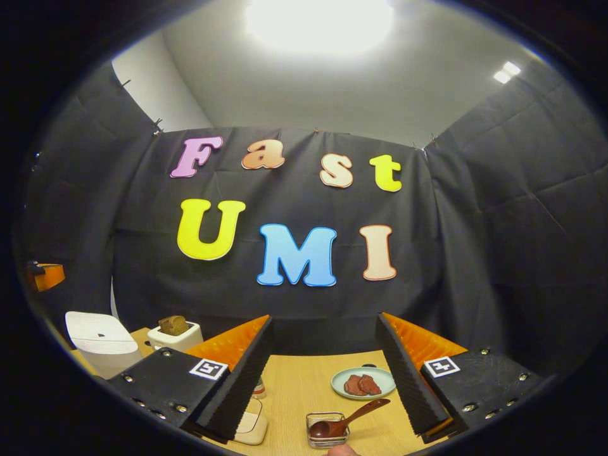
how far between the point at <346, 150> and the point at <168, 137>
(in millimeters)
1249
please estimate depth for the point at <345, 337>
(in millimeters)
791
Verify: the point at <354, 371> has smaller depth from the camera than the point at <168, 137>. Reply YES or NO.
YES.
For my depth test, please say which of the point at <268, 283> and the point at <435, 181> is the farther object.
point at <435, 181>
The point at <346, 150>: more than 500 millimetres from the lens or not? Reply YES or NO.
YES.
From the camera, how far is the point at <330, 96> in millimeters?
1906
